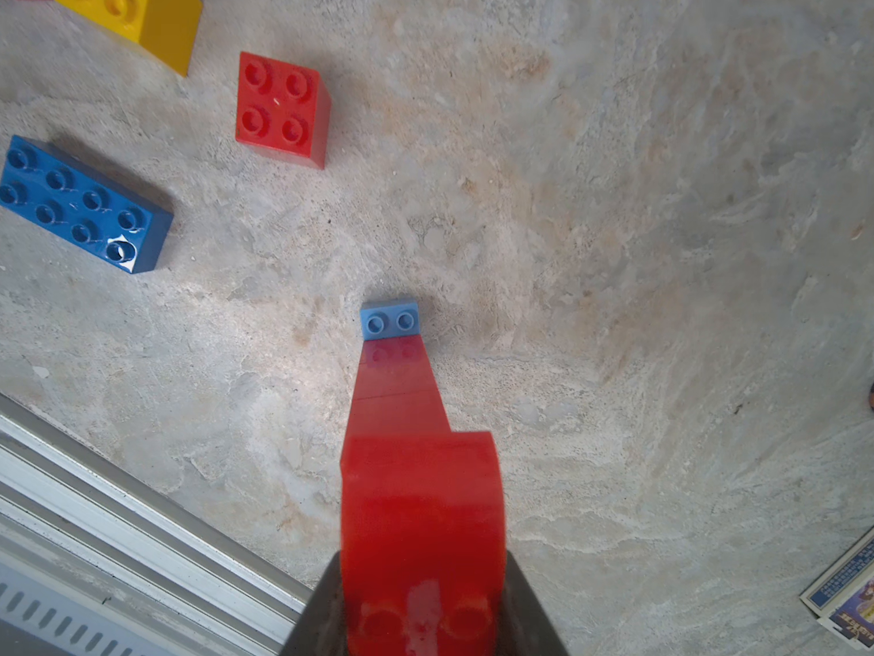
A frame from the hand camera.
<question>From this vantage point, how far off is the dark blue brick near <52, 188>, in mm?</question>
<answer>178 millimeters.</answer>
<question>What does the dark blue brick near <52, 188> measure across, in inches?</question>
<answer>1.3 inches.</answer>
